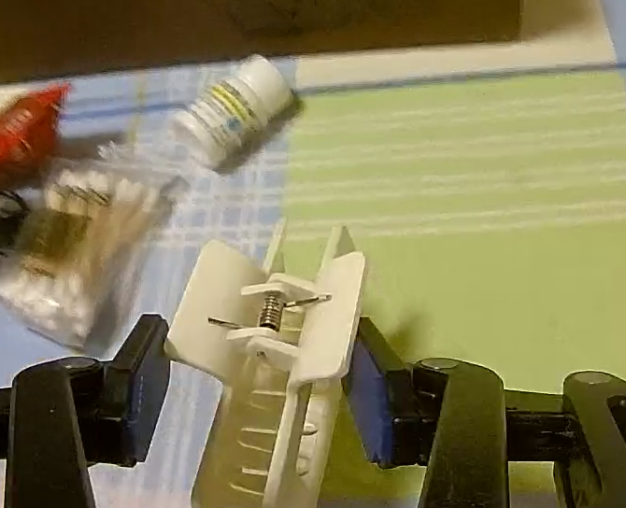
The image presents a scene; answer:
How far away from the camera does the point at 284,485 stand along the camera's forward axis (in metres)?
0.134

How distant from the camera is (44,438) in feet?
0.248

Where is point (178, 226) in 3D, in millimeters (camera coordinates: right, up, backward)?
(-55, 11, -284)

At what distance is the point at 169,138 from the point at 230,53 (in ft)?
0.165

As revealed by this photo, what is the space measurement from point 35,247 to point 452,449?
227 mm

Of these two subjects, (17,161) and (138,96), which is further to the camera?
(138,96)

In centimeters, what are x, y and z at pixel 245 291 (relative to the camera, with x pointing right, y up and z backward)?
(-1.4, -0.8, -14.7)

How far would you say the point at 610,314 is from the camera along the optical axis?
9.08 inches

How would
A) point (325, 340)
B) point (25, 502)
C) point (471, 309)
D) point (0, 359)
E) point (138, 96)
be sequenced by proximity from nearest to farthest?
point (25, 502)
point (325, 340)
point (471, 309)
point (0, 359)
point (138, 96)

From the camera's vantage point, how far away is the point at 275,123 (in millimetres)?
302

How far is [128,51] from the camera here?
0.319 meters

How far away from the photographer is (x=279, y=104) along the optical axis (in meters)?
0.295

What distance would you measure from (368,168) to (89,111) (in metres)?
0.144

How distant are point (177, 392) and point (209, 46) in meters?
0.163

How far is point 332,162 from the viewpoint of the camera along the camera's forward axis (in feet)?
0.939

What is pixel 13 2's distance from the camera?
29.2 cm

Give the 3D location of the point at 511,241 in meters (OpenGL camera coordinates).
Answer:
(0.074, 0.004, -0.253)

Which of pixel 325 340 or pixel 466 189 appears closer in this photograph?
pixel 325 340

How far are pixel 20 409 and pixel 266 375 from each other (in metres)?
0.068

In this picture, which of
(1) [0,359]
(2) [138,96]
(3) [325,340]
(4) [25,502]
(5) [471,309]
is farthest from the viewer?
(2) [138,96]

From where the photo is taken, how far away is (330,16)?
0.292 m

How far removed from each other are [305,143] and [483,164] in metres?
0.076
